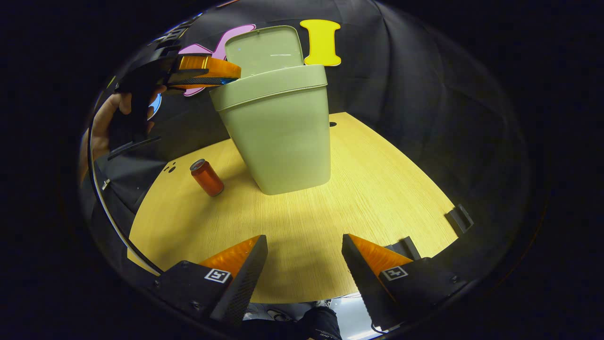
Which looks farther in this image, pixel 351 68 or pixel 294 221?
pixel 351 68

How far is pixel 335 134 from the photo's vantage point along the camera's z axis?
514 mm

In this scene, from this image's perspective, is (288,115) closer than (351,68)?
Yes

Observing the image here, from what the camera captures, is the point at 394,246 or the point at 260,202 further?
the point at 260,202

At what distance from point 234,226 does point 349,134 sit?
0.47 metres

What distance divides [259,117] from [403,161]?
37.0 centimetres

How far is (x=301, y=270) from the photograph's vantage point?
201mm

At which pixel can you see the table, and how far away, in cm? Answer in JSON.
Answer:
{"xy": [368, 189], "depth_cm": 30.6}

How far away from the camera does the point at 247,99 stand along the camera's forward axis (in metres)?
0.19

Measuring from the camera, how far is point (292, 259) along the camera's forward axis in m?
0.22

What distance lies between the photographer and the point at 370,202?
278 mm

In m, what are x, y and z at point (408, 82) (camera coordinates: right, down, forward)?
(0.470, -0.458, 0.420)

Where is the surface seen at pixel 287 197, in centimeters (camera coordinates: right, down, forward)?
(-3.2, 5.9, 33.6)

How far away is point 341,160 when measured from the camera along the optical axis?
0.40 meters

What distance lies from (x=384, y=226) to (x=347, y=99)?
2.082 feet

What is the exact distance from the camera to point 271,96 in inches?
7.71

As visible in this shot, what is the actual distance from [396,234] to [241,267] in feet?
0.82

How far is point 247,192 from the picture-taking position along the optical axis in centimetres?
37.5
